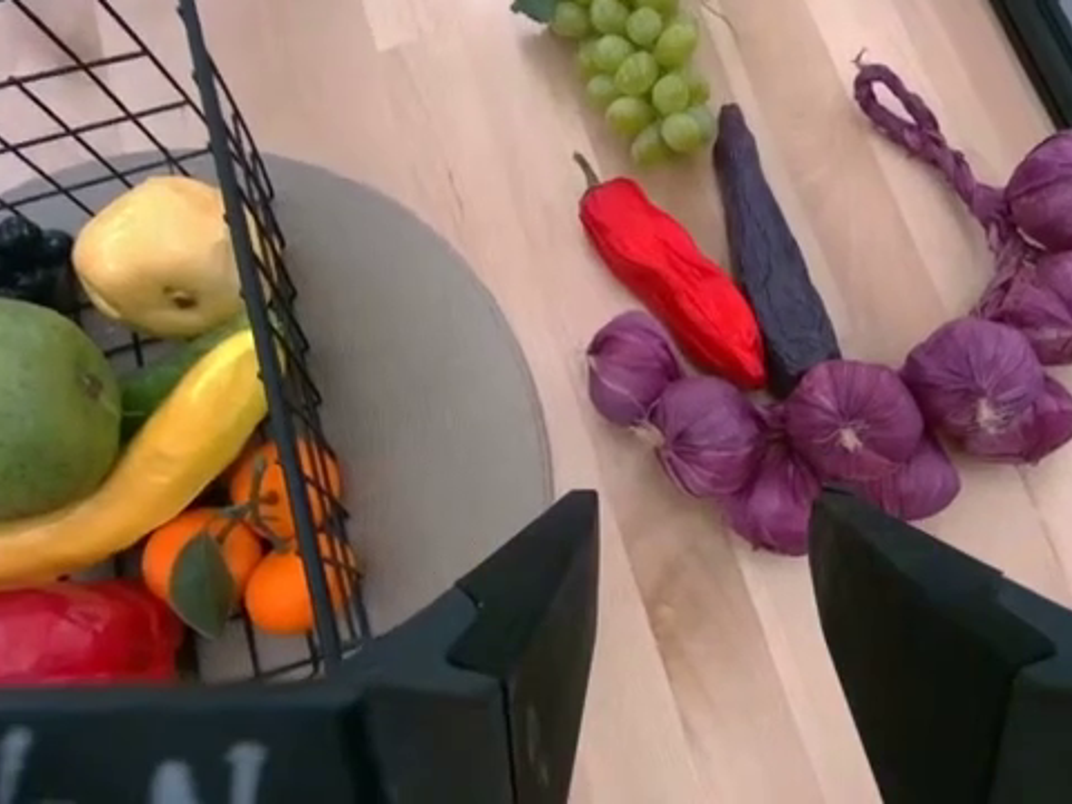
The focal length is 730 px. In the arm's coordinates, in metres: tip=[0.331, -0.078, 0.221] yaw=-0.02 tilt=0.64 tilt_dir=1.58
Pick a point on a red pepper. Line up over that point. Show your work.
Red pepper: pixel (666, 273)
Going straight down, the gripper lands at: (677, 578)
Offset right in the picture ≈ -0.005 m
Offset up in the picture ≈ 0.136 m
Picture right, in the arm's axes = (cos(yaw), sin(yaw)) = (cos(-0.02), sin(-0.02)) = (1.000, -0.020)
Picture up, in the arm's axes = (-sin(yaw), cos(yaw)) = (0.020, 1.000)
Move = offset right * picture right + offset up * picture up = -0.005 * (1.000, -0.020) + 0.136 * (0.020, 1.000) = (-0.002, 0.136) m
Goal = tip + move = (0.331, -0.078) + (-0.002, 0.136) = (0.329, 0.058) m
Distance to move = sqrt((-0.002)^2 + 0.136^2) = 0.136 m
Lined up before moving (within 0.02 m)? 0.136 >= 0.02, so no
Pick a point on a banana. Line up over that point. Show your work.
Banana: pixel (146, 483)
Going straight down, the gripper lands at: (677, 578)
Offset right in the picture ≈ -0.209 m
Offset up in the picture ≈ 0.031 m
Picture right, in the arm's axes = (cos(yaw), sin(yaw)) = (cos(-0.02), sin(-0.02)) = (1.000, -0.020)
Picture up, in the arm's axes = (-sin(yaw), cos(yaw)) = (0.020, 1.000)
Move = offset right * picture right + offset up * picture up = -0.209 * (1.000, -0.020) + 0.031 * (0.020, 1.000) = (-0.208, 0.035) m
Goal = tip + move = (0.331, -0.078) + (-0.208, 0.035) = (0.123, -0.043) m
Distance to move = sqrt((-0.208)^2 + 0.035^2) = 0.211 m
Lined up before moving (within 0.02 m)? 0.211 >= 0.02, so no
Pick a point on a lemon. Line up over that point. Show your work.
Lemon: pixel (157, 253)
Going straight down, the gripper lands at: (677, 578)
Offset right in the picture ≈ -0.216 m
Offset up in the picture ≈ 0.125 m
Picture right, in the arm's axes = (cos(yaw), sin(yaw)) = (cos(-0.02), sin(-0.02)) = (1.000, -0.020)
Picture up, in the arm's axes = (-sin(yaw), cos(yaw)) = (0.020, 1.000)
Move = offset right * picture right + offset up * picture up = -0.216 * (1.000, -0.020) + 0.125 * (0.020, 1.000) = (-0.213, 0.129) m
Goal = tip + move = (0.331, -0.078) + (-0.213, 0.129) = (0.118, 0.051) m
Distance to move = sqrt((-0.213)^2 + 0.129^2) = 0.249 m
Lined up before moving (within 0.02 m)? 0.249 >= 0.02, so no
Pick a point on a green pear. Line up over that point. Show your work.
Green pear: pixel (14, 407)
Going straight down, the gripper lands at: (677, 578)
Offset right in the picture ≈ -0.226 m
Offset up in the picture ≈ 0.049 m
Picture right, in the arm's axes = (cos(yaw), sin(yaw)) = (cos(-0.02), sin(-0.02)) = (1.000, -0.020)
Picture up, in the arm's axes = (-sin(yaw), cos(yaw)) = (0.020, 1.000)
Move = offset right * picture right + offset up * picture up = -0.226 * (1.000, -0.020) + 0.049 * (0.020, 1.000) = (-0.225, 0.054) m
Goal = tip + move = (0.331, -0.078) + (-0.225, 0.054) = (0.106, -0.024) m
Distance to move = sqrt((-0.225)^2 + 0.054^2) = 0.231 m
Lined up before moving (within 0.02 m)? 0.231 >= 0.02, so no
